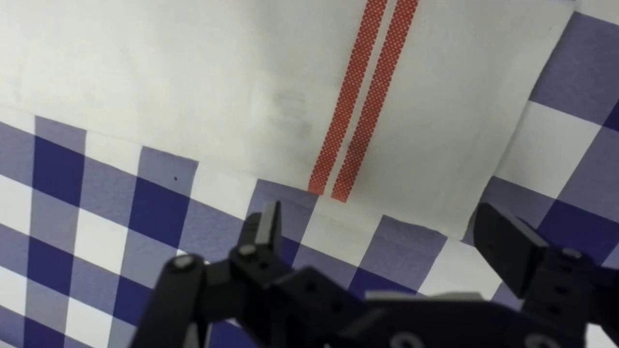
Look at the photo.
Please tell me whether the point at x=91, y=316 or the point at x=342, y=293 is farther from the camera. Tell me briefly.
The point at x=91, y=316 is deeper.

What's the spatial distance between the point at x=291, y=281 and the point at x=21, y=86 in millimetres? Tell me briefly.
Somewhere around 265 mm.

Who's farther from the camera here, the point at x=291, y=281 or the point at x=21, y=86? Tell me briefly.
The farther one is the point at x=21, y=86.

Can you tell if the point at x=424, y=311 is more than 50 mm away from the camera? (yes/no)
yes

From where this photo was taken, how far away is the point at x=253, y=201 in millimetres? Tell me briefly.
243 mm or so.

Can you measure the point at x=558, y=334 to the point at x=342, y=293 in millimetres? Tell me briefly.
47 mm

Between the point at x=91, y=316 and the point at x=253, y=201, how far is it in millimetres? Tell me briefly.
Around 196 mm.

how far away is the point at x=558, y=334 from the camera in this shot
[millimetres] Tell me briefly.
It's about 75 mm away.

